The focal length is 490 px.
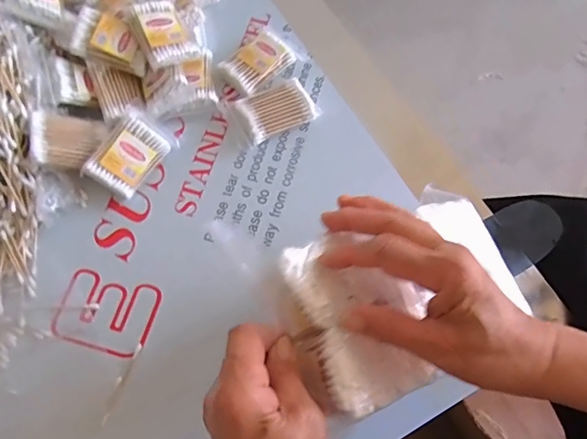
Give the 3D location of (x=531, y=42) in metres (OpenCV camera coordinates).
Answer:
(0.579, -0.431, 1.186)

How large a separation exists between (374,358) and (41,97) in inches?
16.14

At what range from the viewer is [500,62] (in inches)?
44.36

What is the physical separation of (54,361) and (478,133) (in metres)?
0.936

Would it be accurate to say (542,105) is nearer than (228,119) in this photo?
No

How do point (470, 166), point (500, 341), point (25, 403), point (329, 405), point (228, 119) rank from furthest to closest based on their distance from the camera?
point (470, 166) > point (228, 119) > point (25, 403) > point (329, 405) > point (500, 341)

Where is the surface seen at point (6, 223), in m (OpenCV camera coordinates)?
(-0.282, 0.004, 0.480)

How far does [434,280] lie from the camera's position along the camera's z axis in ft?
0.883

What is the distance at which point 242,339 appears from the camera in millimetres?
287

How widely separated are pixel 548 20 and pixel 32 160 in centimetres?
126.7

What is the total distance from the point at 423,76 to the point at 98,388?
0.979 m

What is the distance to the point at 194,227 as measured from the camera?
0.498 meters

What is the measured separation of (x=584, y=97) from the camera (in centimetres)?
108.9

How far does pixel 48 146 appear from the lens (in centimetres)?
47.1

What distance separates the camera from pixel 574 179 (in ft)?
3.364

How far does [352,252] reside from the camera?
0.970 ft

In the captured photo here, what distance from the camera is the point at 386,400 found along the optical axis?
0.977 ft

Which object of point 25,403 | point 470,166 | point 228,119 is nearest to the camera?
point 25,403

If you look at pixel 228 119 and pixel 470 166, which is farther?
pixel 470 166

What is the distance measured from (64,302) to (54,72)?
23.2 centimetres

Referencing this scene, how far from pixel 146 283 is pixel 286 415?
256 millimetres

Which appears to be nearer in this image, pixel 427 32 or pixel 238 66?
pixel 238 66

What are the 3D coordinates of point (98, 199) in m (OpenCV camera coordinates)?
(-0.203, -0.020, 0.507)
